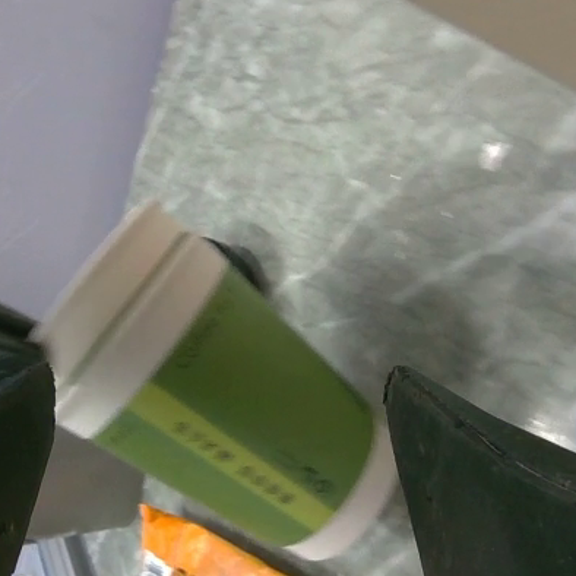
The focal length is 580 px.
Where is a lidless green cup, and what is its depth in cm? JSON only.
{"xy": [182, 373], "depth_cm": 16.9}
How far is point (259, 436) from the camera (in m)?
0.180
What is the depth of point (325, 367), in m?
0.204
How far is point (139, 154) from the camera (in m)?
0.479
